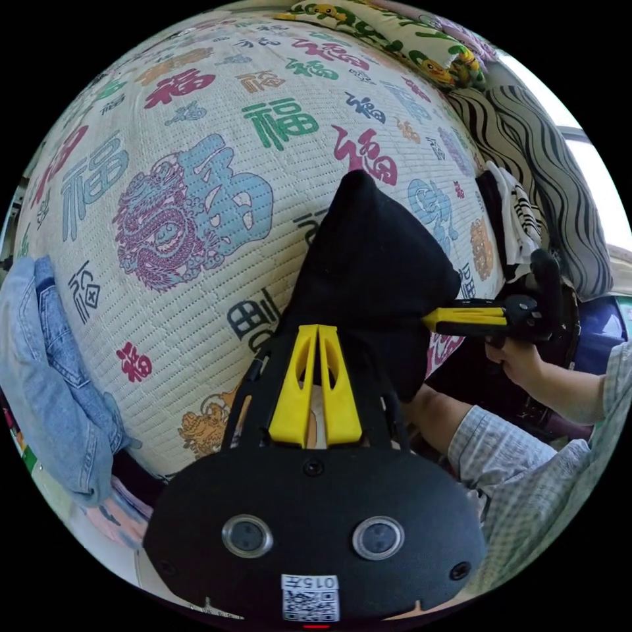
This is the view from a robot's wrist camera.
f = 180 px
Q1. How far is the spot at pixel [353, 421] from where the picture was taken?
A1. 2.5 inches

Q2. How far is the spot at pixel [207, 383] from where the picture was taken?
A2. 5.9 inches

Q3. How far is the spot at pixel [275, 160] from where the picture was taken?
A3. 5.2 inches

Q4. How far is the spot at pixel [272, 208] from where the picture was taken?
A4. 5.6 inches

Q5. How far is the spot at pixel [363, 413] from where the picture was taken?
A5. 2.6 inches

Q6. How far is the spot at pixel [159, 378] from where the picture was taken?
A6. 5.1 inches

